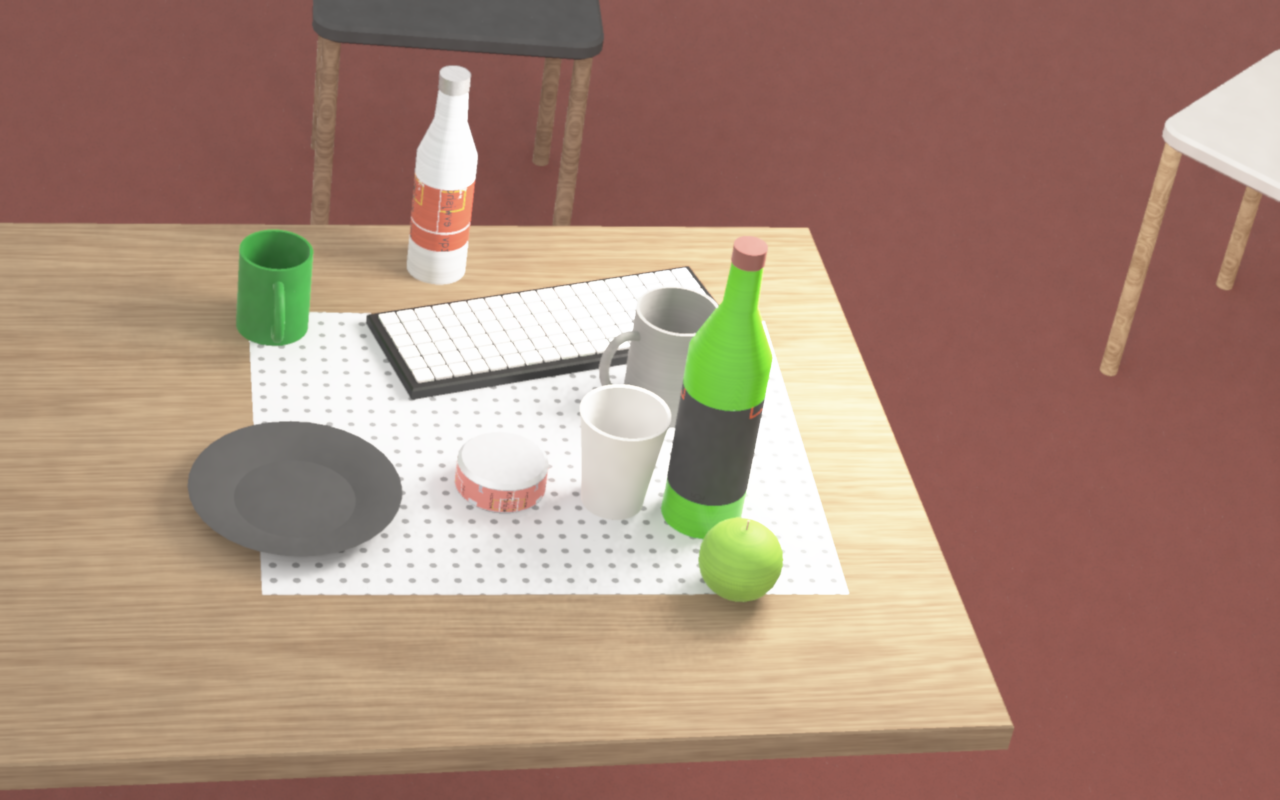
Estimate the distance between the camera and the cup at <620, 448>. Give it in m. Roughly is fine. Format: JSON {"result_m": 2.4}
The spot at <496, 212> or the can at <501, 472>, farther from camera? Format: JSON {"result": "spot at <496, 212>"}
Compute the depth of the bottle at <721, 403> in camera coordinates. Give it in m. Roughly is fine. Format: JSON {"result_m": 2.3}
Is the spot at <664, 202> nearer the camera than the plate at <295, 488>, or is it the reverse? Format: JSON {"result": "plate at <295, 488>"}
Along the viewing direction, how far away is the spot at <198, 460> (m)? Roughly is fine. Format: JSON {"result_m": 2.4}
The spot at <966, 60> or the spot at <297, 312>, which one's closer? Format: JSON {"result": "spot at <297, 312>"}
